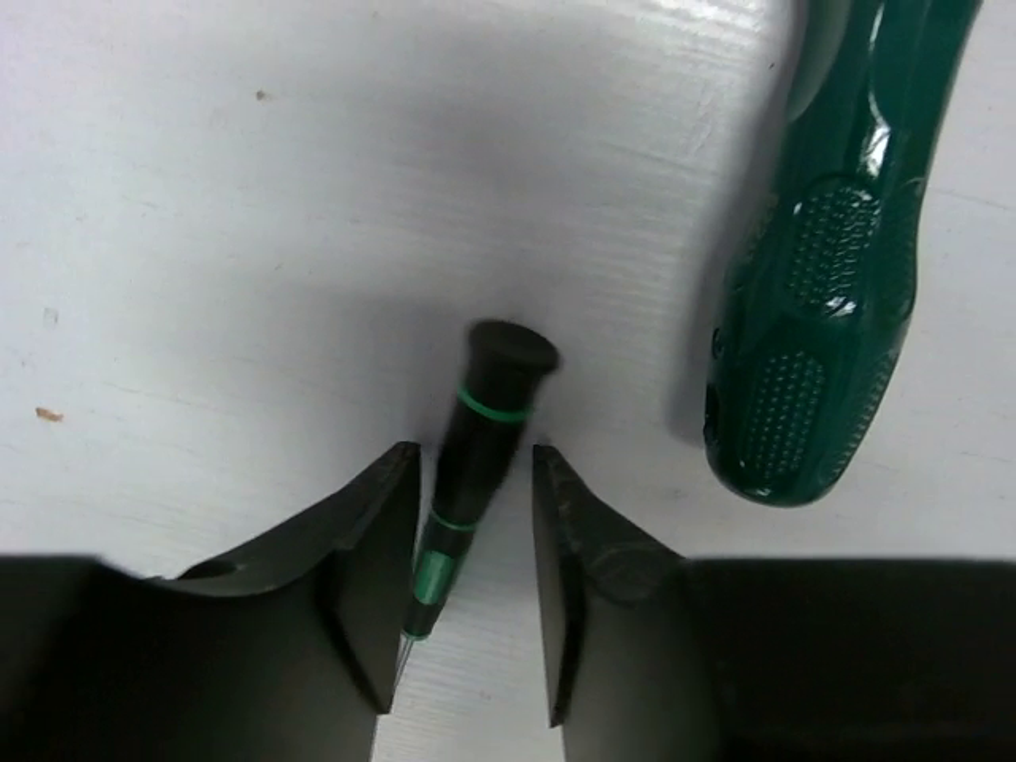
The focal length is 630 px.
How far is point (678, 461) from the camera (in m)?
0.147
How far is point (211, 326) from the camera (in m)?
0.140
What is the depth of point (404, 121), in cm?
11.5
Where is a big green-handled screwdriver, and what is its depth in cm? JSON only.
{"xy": [826, 318], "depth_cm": 10.1}
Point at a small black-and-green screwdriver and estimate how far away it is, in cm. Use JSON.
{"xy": [484, 421], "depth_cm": 13.5}
